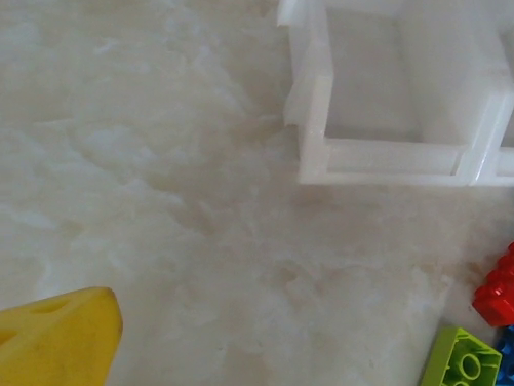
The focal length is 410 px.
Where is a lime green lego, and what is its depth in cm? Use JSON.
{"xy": [460, 376], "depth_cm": 22.7}
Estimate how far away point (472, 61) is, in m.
0.261
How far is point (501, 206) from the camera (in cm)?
31.1
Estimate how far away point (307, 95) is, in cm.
22.7
